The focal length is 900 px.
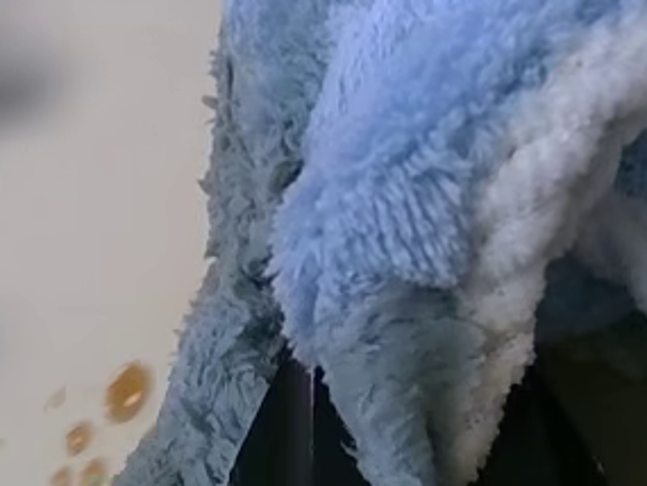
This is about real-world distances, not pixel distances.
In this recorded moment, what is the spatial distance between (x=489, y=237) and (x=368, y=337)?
1.4cm

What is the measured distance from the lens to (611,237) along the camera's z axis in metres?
0.098

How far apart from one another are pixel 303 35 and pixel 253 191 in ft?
0.069

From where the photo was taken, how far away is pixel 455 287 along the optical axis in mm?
80

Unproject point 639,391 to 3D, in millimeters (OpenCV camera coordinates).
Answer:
(43, 20, 120)

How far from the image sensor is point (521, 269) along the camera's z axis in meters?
0.080

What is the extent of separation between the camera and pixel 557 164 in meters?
0.077

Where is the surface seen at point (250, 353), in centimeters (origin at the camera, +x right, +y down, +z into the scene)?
(-0.9, 1.4, 11.0)

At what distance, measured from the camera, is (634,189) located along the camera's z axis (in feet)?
0.321

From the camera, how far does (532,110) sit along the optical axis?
0.254 ft

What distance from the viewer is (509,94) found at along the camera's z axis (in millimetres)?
78

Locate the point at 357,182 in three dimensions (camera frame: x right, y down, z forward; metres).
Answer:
(0.003, -0.005, 0.081)

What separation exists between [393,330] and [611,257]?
33mm

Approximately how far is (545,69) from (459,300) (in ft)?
0.071

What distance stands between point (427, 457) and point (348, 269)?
1.8cm

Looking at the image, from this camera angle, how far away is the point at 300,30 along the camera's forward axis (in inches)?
4.17

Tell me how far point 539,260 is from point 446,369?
1.3 centimetres

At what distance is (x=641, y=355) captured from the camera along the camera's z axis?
11.7cm
